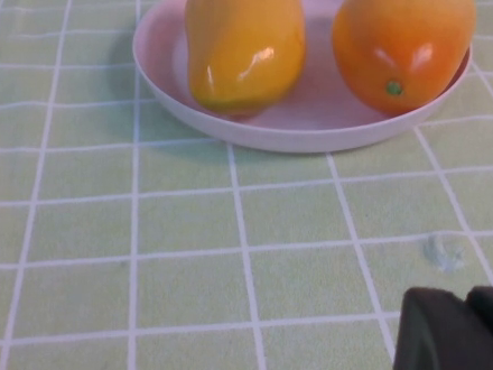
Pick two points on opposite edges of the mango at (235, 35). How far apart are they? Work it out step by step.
Real size ≈ 6.0 cm
Edges: (188, 38), (305, 31)
Apparent size = sqrt((305 - 188)^2 + (38 - 31)^2) = 117 px
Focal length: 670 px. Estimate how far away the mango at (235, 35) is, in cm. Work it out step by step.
Distance from the camera = focal length * real size / apparent size = 670 * 6.0 / 117 = 34.4 cm
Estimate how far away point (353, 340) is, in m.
0.257
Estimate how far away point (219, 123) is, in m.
0.334
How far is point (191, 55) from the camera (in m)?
0.344
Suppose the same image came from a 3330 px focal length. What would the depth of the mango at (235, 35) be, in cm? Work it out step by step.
Distance from the camera = focal length * real size / apparent size = 3330 * 6.0 / 117 = 170.8 cm
